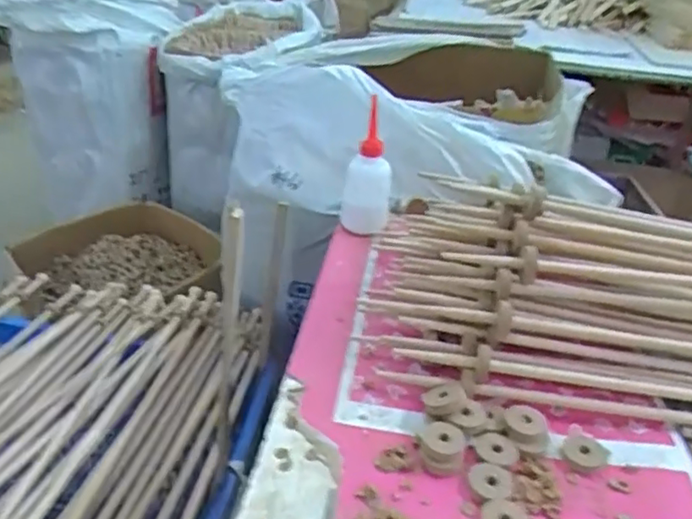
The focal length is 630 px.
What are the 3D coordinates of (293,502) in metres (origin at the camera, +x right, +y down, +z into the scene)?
(-0.038, 0.179, 0.467)

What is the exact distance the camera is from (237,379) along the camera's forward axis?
95.6 cm

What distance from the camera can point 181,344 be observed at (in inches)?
38.33

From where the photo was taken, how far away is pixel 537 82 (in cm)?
119.4

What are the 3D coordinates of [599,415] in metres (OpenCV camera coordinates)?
(0.227, 0.140, 0.566)

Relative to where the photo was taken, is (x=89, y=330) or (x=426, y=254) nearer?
(x=426, y=254)

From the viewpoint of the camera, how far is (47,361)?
2.982 ft

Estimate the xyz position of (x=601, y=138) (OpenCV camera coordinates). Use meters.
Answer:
(0.807, -0.384, 2.004)

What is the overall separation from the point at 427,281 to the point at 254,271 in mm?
474

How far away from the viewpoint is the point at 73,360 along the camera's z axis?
91.1 centimetres

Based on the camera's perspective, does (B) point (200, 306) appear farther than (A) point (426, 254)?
Yes

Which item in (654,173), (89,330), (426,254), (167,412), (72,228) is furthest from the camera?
(654,173)

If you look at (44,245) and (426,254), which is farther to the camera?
(44,245)

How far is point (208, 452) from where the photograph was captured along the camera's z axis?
2.629ft

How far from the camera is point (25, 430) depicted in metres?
0.799

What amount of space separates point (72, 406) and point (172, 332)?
193mm

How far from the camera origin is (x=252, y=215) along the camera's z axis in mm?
952

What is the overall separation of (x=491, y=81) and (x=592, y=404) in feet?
2.599

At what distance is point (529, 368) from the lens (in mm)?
577

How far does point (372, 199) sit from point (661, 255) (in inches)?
13.43

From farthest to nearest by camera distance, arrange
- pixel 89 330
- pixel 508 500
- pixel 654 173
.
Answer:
pixel 654 173
pixel 89 330
pixel 508 500

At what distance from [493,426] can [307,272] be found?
48.1cm

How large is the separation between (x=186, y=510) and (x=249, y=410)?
0.174 metres
